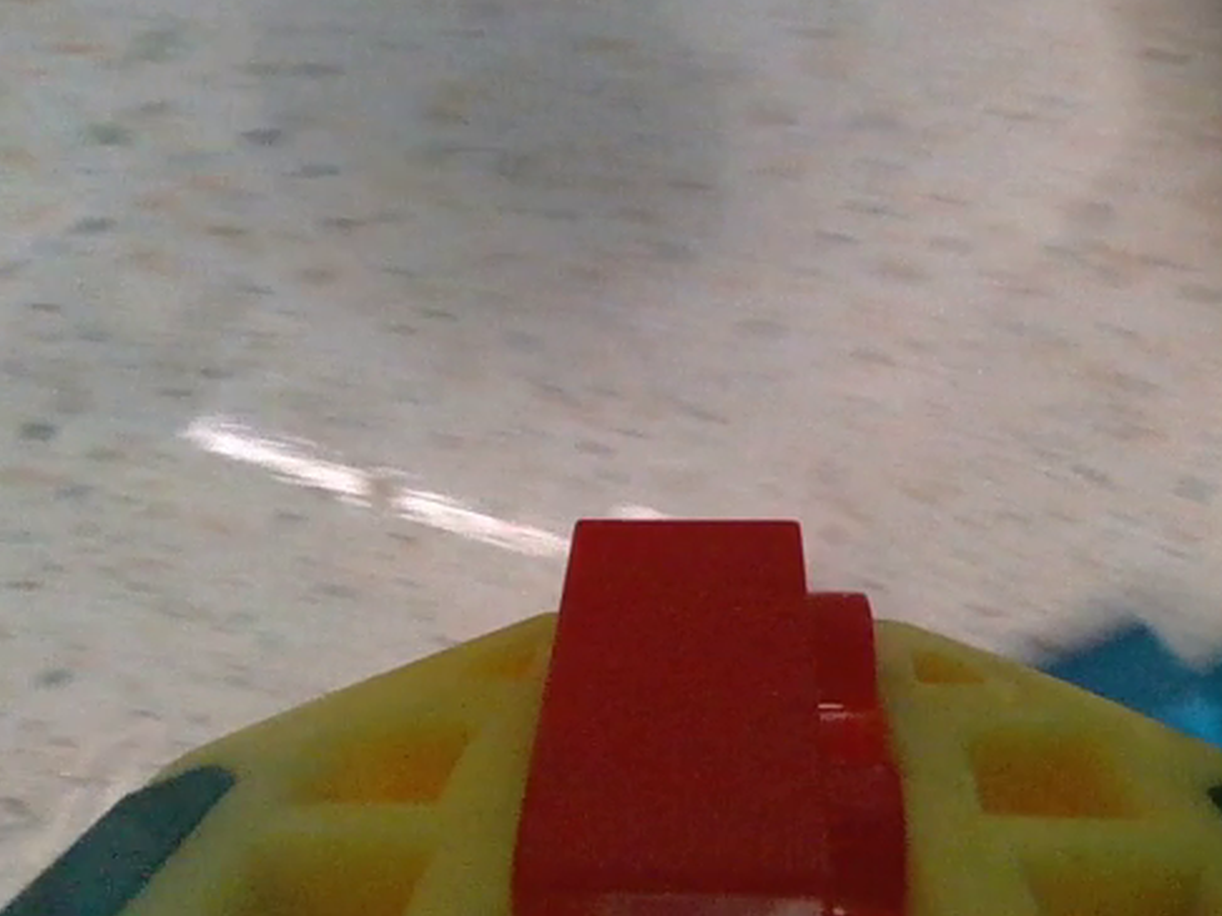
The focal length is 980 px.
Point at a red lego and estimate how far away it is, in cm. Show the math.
Position in the image: (698, 718)
Endpoints: (540, 718), (881, 718)
Apparent span = 881 − 540 = 341 px
Real span ≈ 2.5 cm
Distance from the camera = focal length × real span / apparent span = 980 × 2.5 / 341 = 7.2 cm
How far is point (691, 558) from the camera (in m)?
0.081
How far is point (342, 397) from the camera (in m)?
0.125
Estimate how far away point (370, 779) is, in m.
0.070
